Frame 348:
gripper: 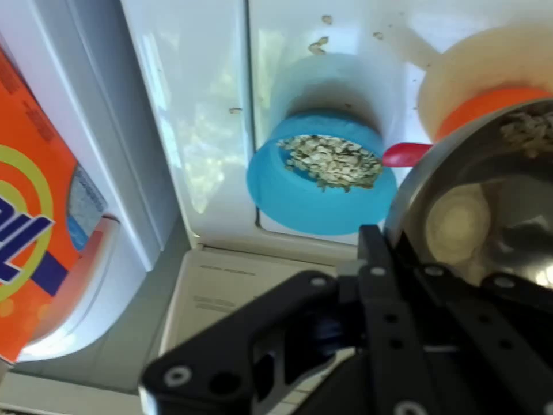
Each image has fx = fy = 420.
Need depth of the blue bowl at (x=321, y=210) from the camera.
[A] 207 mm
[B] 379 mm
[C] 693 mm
[B] 379 mm
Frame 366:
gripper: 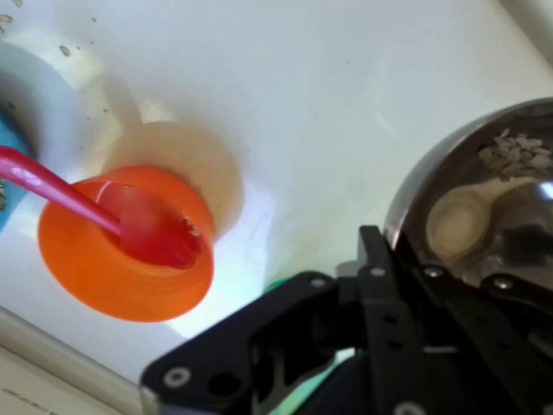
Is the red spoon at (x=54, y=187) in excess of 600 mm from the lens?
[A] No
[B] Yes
[A] No
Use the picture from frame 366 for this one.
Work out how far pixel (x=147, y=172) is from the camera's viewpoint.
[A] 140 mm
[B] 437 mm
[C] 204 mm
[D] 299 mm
[D] 299 mm
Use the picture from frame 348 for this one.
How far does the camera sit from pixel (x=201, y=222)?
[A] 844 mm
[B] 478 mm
[B] 478 mm
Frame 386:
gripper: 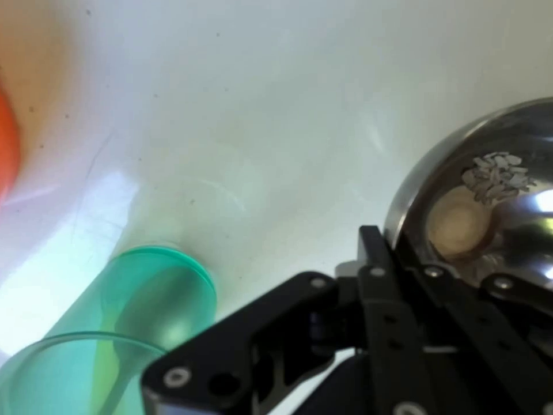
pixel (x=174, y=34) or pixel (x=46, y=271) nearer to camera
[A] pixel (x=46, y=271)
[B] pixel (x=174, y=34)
[B] pixel (x=174, y=34)
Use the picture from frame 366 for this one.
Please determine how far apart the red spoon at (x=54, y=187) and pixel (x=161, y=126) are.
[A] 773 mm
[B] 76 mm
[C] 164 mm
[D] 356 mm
[B] 76 mm
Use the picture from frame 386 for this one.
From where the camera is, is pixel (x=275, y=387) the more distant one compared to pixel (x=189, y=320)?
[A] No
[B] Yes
[A] No
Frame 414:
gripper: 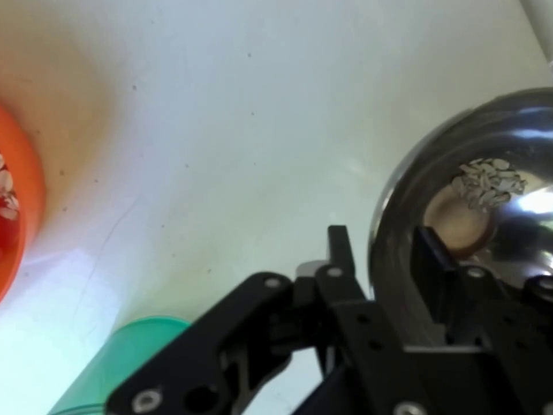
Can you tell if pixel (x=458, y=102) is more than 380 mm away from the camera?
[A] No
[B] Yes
[A] No
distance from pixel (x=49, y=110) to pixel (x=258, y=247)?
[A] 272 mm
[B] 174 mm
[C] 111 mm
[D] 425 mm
[C] 111 mm
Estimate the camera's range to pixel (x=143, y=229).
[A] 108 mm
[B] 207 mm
[B] 207 mm
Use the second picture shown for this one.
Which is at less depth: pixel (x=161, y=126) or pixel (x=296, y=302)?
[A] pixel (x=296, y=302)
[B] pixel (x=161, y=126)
[A] pixel (x=296, y=302)
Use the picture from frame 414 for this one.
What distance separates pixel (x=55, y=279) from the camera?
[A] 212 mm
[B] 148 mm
[A] 212 mm
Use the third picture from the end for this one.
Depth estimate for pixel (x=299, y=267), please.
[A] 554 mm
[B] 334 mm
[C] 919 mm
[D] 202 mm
[B] 334 mm
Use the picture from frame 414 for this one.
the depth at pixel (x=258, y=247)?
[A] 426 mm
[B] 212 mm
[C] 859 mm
[B] 212 mm
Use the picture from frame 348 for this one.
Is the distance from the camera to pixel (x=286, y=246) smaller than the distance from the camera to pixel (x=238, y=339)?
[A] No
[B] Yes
[A] No
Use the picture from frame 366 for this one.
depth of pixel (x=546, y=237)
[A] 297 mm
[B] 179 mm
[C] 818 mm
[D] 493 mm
[B] 179 mm
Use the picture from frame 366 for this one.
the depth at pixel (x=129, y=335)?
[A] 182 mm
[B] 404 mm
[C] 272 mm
[B] 404 mm
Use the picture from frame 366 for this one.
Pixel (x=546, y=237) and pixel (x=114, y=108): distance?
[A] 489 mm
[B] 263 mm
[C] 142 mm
[B] 263 mm
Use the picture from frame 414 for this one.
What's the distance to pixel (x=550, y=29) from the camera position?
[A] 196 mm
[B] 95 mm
[A] 196 mm
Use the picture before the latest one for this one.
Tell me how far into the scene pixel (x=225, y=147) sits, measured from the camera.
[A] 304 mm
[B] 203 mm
[B] 203 mm
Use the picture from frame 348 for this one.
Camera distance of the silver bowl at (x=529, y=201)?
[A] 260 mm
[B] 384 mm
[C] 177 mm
[C] 177 mm
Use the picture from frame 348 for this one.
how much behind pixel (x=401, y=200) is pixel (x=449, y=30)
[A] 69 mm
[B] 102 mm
[B] 102 mm
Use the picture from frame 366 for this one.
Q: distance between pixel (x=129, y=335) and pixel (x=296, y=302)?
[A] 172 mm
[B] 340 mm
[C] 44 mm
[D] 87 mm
[B] 340 mm
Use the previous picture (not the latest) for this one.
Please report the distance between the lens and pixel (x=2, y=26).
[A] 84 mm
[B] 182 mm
[B] 182 mm
